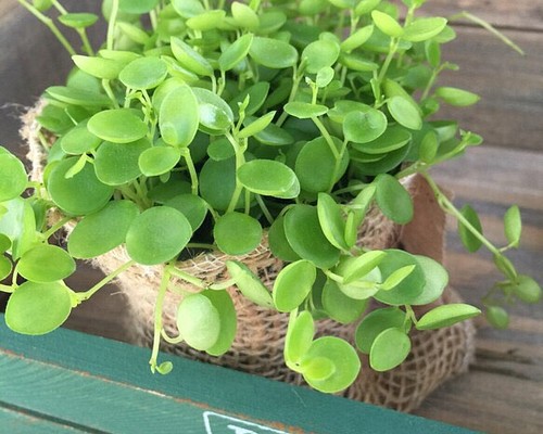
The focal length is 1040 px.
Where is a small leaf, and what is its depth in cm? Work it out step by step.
Location: (38, 307)
Edge pixels: (5, 319), (71, 297)
Apparent span = √((71 − 5)² + (319 − 297)²) = 70 px
Real span ≈ 1.7 cm
Distance = focal length × real span ÷ apparent span = 1040 × 1.7 ÷ 70 = 25.3 cm
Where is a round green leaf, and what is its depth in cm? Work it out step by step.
Location: (102, 230)
Edge pixels: (70, 253), (136, 205)
Apparent span = √((136 − 70)² + (253 − 205)²) = 82 px
Real span ≈ 2.1 cm
Distance = focal length × real span ÷ apparent span = 1040 × 2.1 ÷ 82 = 26.6 cm
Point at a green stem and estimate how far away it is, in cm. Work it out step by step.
Location: (104, 281)
Edge pixels: (79, 300), (134, 260)
Apparent span = √((134 − 79)² + (300 − 260)²) = 68 px
Real span ≈ 1.7 cm
Distance = focal length × real span ÷ apparent span = 1040 × 1.7 ÷ 68 = 26.0 cm
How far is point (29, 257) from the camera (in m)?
0.255
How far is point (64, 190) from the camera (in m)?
0.268
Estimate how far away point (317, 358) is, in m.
0.239
